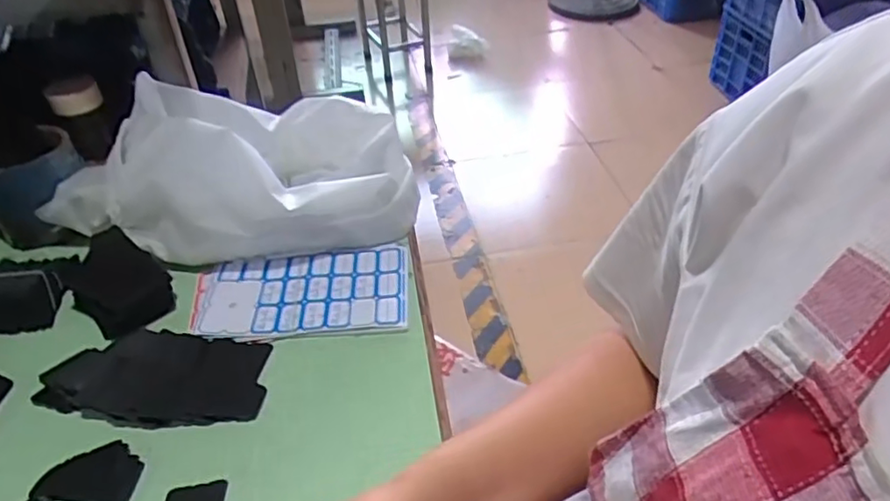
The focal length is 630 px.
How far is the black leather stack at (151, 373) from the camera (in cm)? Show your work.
Endpoints: (41, 374), (263, 403)
True span ≈ 20.2 cm
Span in pixels = √((263 - 41)² + (403 - 374)²) = 224 px
Depth = focal length · true span / span in pixels = 630 · 20.2 / 224 = 56.8 cm
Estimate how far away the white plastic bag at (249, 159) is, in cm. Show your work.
Endpoints: (64, 180), (415, 223)
True span ≈ 40.4 cm
Span in pixels = √((415 - 64)² + (223 - 180)²) = 354 px
Depth = focal length · true span / span in pixels = 630 · 40.4 / 354 = 71.9 cm
